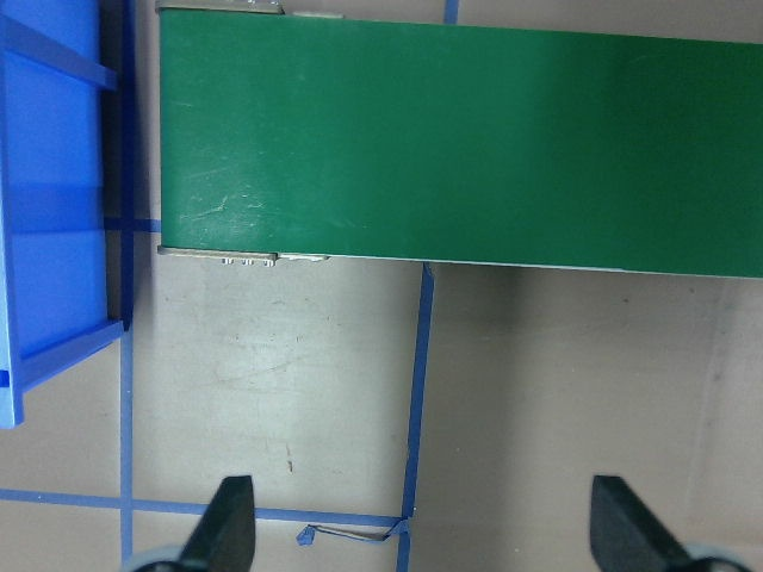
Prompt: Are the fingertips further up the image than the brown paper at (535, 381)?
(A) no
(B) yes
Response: (A)

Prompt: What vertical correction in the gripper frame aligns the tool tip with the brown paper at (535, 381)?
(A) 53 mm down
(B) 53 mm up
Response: (A)

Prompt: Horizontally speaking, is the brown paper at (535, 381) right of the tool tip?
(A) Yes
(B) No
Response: (A)

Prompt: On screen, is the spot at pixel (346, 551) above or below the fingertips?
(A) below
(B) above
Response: (A)

